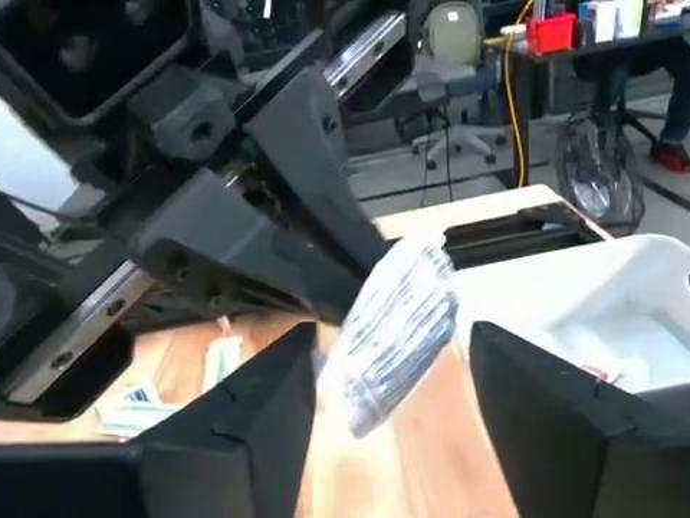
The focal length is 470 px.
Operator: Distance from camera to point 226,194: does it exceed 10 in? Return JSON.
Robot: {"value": false}
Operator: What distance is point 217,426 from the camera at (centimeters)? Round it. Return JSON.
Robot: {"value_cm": 6}
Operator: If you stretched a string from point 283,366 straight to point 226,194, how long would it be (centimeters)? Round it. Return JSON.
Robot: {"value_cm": 6}
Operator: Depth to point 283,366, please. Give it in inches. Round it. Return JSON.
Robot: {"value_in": 3}
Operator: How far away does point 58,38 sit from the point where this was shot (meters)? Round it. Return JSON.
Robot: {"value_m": 0.11}
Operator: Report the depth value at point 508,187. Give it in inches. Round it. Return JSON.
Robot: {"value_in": 104}
